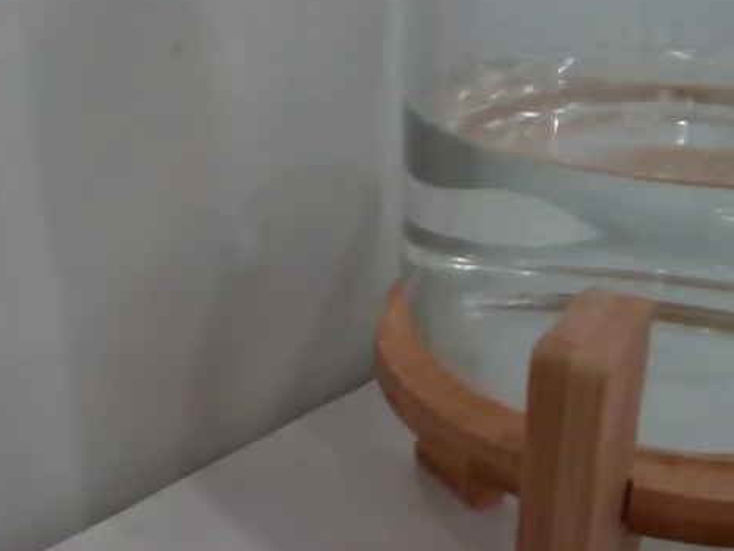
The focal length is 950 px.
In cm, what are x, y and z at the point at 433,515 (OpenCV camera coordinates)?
(2.4, 8.7, 34.4)

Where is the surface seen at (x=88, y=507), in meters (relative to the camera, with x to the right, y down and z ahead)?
(-0.100, 0.084, 0.343)

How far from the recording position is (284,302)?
15.32 inches

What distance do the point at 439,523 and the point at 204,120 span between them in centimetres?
16.4

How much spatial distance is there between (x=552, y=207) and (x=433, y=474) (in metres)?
0.188

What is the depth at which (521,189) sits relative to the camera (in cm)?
20.5

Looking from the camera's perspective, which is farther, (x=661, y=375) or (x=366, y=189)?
(x=366, y=189)

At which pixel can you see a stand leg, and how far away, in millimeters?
[581, 490], 171 millimeters

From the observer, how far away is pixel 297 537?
0.331 metres

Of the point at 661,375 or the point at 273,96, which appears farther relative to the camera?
the point at 273,96

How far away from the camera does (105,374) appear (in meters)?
0.332

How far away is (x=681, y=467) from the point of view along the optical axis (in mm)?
197

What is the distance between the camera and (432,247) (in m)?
0.235

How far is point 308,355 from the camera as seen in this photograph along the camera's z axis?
410 mm

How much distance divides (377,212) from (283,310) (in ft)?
0.208

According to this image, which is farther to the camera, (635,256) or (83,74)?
(83,74)

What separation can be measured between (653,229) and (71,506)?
0.234 m

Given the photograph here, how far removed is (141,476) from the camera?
35.7 cm
